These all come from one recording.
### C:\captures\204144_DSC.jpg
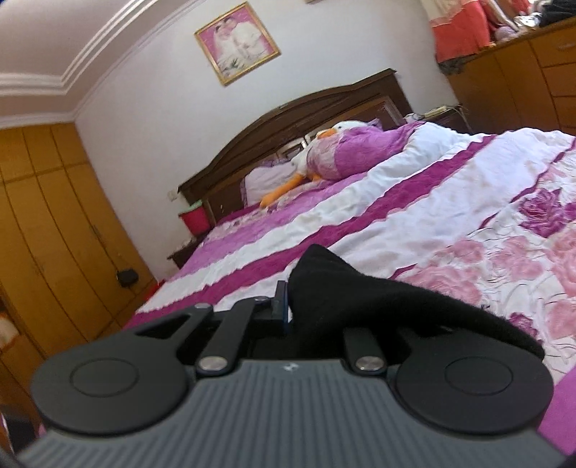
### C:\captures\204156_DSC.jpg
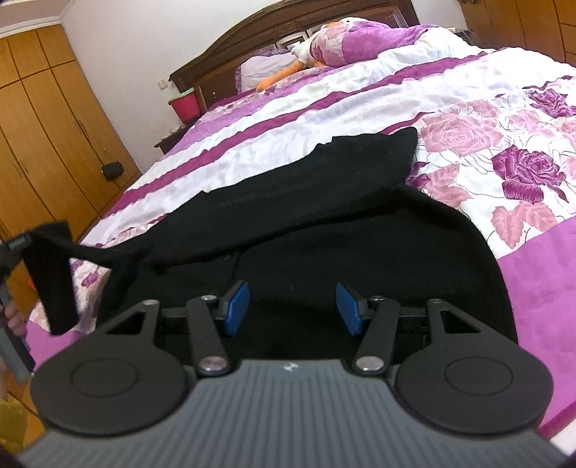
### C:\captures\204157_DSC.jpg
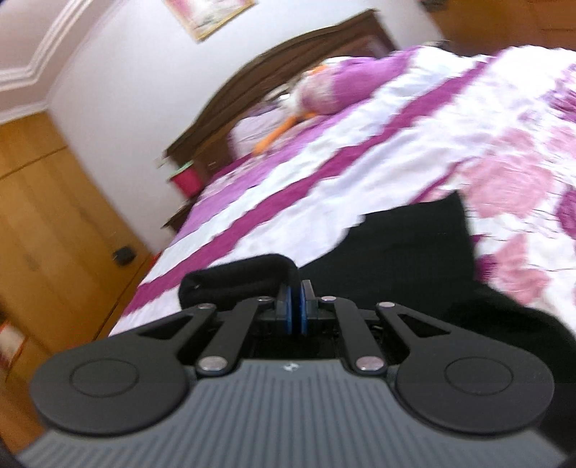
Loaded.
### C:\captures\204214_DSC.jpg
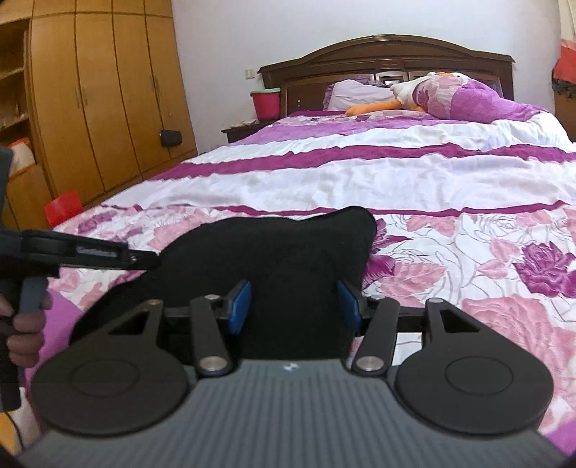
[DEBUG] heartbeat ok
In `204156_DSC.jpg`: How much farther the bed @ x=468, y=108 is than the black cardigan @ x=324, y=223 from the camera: 0.06 metres.
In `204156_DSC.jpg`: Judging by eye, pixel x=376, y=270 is 0.19 metres from the camera.
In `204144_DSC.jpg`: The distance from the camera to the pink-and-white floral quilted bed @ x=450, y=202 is 0.44 metres.
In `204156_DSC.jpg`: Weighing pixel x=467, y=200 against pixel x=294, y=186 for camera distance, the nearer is pixel x=467, y=200.
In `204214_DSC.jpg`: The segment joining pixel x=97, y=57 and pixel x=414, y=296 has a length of 2.45 metres.
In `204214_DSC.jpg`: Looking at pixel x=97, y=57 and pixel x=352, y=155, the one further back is pixel x=97, y=57.
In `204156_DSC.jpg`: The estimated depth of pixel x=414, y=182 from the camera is 0.26 metres.
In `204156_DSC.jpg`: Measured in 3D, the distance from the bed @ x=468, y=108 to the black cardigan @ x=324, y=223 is 0.30 metres.
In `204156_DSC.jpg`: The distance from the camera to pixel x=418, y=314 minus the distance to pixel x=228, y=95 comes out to -1.84 metres.
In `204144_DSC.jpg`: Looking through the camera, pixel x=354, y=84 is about 1.92 metres away.
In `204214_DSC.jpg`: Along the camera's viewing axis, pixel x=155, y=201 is 0.54 metres out.
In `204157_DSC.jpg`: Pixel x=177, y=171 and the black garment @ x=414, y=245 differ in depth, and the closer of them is the black garment @ x=414, y=245.
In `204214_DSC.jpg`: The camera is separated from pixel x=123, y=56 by 1.64 metres.
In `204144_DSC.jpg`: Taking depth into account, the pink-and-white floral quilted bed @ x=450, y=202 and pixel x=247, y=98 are 2.05 metres apart.
